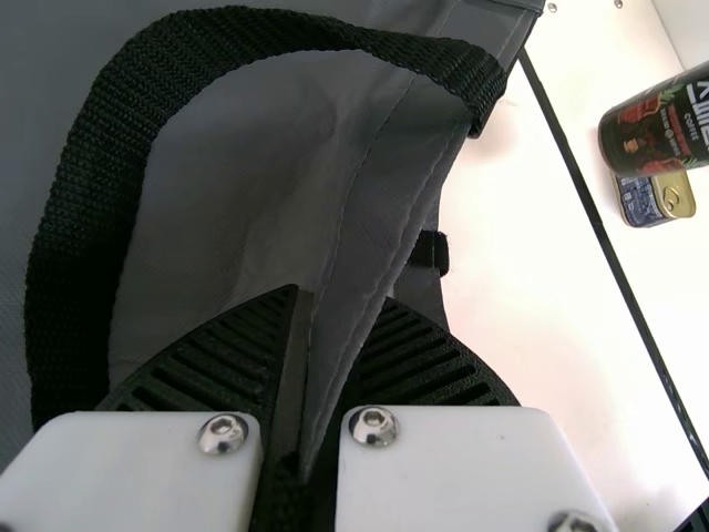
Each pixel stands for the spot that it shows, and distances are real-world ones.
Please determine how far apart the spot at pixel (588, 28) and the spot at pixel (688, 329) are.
Straight line: 15.2 inches.

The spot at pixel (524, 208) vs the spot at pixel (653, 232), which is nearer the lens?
Pretty sure it's the spot at pixel (524, 208).

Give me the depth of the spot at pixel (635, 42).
About 22.6 inches.

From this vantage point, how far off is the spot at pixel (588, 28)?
I'd estimate 21.3 inches.

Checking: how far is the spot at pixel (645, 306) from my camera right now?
Maybe 18.7 inches.

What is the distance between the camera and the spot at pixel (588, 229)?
Approximately 18.3 inches.

